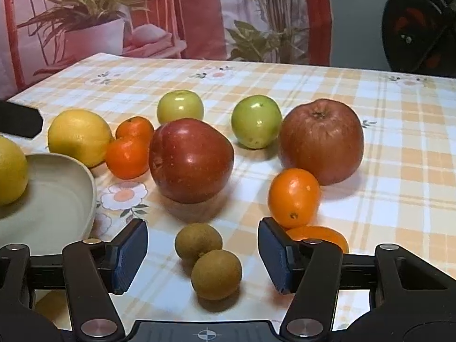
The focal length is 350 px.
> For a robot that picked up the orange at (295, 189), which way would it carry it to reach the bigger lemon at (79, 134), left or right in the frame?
Left.
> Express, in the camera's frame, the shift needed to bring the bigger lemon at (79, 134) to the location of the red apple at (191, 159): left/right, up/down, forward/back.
Right: 0.103 m; down: 0.019 m; back: 0.069 m.
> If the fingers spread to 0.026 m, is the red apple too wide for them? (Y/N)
Y.
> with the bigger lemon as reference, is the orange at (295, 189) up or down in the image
Down.
